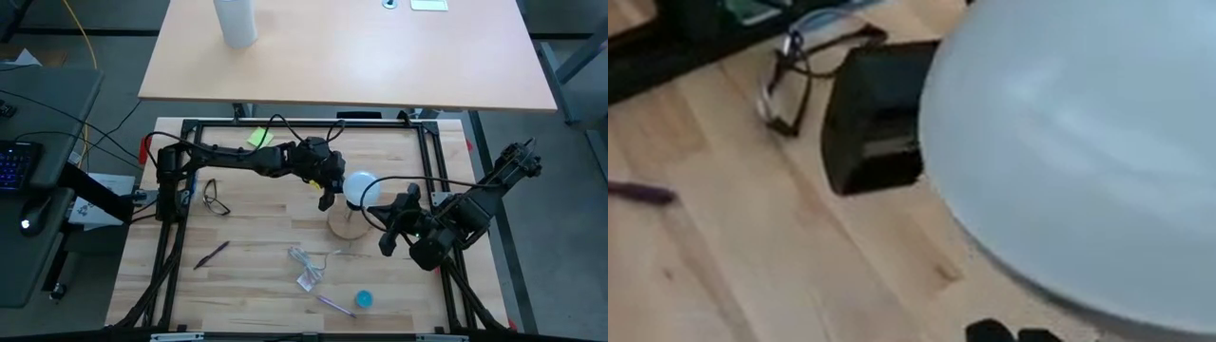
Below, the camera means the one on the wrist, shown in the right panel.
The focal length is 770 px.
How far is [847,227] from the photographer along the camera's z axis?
538mm

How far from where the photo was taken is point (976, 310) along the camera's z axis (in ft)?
1.552

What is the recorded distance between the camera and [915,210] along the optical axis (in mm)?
544

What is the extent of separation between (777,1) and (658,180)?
216 mm

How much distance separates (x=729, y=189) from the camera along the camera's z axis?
58.2 centimetres

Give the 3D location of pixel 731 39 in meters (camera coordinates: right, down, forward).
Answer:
(-0.161, -0.118, 0.706)

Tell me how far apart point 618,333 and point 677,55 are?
11.22 inches

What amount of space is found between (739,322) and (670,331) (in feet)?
0.146

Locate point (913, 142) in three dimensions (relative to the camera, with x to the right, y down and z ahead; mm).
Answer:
(1, -8, 212)

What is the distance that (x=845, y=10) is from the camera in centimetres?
73.4

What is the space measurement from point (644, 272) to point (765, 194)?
10.1cm

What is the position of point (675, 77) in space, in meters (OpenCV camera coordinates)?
(-0.210, -0.083, 0.698)

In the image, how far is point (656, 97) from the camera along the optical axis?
679 millimetres

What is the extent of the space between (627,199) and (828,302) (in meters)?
0.199

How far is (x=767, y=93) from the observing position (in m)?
0.655

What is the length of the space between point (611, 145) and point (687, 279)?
0.582 ft

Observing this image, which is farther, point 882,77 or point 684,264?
point 684,264

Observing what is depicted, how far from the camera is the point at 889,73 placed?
0.189 m

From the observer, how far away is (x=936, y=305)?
481 millimetres
